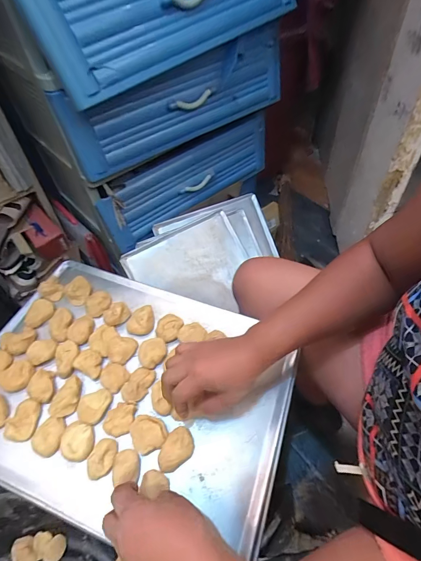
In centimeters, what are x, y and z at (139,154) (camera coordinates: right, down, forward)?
(-17.3, -30.7, 76.0)

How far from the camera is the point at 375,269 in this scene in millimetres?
380

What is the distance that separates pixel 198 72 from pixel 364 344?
645 millimetres

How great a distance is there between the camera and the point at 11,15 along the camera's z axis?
1.814ft

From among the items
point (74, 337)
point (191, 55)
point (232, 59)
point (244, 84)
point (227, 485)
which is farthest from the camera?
point (244, 84)

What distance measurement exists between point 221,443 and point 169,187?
69.8cm

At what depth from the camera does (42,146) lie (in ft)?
2.95

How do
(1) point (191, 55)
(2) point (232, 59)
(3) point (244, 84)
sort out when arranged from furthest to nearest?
(3) point (244, 84)
(2) point (232, 59)
(1) point (191, 55)

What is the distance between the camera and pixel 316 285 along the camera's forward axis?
1.358 feet

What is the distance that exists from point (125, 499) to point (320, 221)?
45.37 inches

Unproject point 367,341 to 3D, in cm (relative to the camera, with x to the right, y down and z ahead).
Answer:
(22.2, 8.6, 44.3)

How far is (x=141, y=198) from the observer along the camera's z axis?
0.87 meters

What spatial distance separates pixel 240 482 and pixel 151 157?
72.9 centimetres

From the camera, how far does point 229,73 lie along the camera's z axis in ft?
2.39

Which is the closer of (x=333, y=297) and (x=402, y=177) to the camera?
(x=333, y=297)

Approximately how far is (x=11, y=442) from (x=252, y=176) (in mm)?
959

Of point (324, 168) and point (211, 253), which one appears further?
point (324, 168)

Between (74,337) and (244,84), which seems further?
(244,84)

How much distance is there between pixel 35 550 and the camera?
65.9 centimetres

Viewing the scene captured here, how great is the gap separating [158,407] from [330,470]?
1.786ft

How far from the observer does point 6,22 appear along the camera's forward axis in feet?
1.95

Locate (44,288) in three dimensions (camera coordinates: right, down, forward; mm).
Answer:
(-289, 14, 545)

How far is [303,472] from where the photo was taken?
0.74 metres
